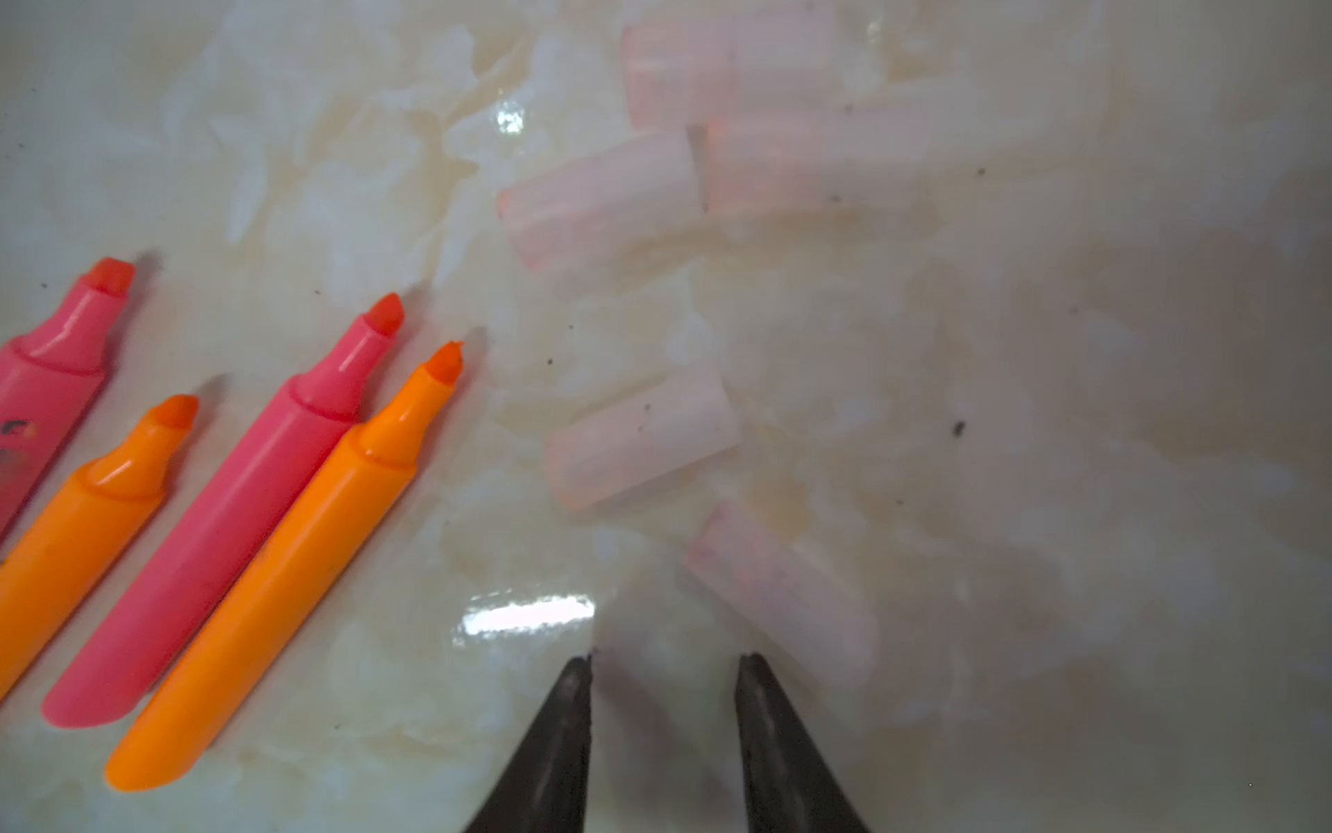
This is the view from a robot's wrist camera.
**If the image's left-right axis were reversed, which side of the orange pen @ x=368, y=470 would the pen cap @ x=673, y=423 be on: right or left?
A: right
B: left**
B

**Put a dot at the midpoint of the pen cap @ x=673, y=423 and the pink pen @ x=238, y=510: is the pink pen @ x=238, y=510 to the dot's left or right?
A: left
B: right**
A

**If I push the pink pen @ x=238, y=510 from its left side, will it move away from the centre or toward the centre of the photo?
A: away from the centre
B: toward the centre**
B

